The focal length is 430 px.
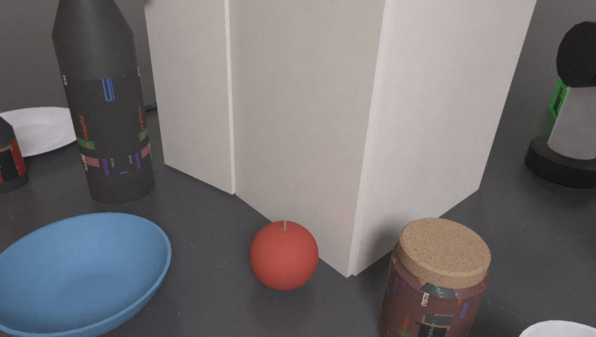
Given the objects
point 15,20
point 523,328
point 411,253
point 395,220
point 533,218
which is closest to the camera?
point 411,253

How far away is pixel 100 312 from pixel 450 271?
28.1 cm

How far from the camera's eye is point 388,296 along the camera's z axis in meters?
0.332

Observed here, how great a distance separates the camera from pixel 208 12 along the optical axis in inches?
16.62

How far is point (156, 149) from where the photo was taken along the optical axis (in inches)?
24.10

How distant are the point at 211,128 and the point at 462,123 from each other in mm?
274

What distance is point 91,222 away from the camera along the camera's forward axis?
0.406m

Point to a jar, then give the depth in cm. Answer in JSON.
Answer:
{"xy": [434, 280], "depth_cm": 29.0}

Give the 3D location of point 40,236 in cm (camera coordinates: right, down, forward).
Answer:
(-23.2, 6.2, 38.3)

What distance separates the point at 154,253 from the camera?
39.1 cm

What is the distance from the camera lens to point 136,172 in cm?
48.8

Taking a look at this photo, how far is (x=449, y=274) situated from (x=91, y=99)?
0.368 meters

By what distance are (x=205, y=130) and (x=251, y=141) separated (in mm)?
71

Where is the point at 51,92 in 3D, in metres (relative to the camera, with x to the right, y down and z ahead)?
(-0.453, -0.140, 0.784)

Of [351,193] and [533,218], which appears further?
[533,218]

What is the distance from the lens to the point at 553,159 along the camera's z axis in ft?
1.869

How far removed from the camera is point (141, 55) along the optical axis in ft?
3.303

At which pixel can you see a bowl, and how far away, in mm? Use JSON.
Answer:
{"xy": [81, 275], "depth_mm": 391}

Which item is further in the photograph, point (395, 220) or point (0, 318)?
point (395, 220)
